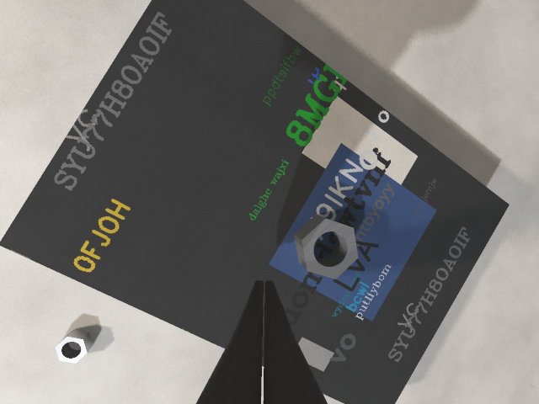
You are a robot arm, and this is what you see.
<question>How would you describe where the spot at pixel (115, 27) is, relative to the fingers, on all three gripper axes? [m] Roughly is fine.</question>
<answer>Left 0.07m, up 0.12m, forward 0.04m.</answer>
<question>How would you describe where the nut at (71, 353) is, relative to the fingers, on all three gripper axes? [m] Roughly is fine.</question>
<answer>Left 0.10m, down 0.04m, forward 0.01m.</answer>
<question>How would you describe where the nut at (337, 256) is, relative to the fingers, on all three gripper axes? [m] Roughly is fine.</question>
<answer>Right 0.04m, up 0.01m, forward 0.02m.</answer>
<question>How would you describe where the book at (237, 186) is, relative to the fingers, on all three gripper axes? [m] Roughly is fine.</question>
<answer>Left 0.01m, up 0.04m, forward 0.02m.</answer>
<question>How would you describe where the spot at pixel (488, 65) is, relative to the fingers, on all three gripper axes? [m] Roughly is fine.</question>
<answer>Right 0.14m, up 0.11m, forward 0.08m.</answer>
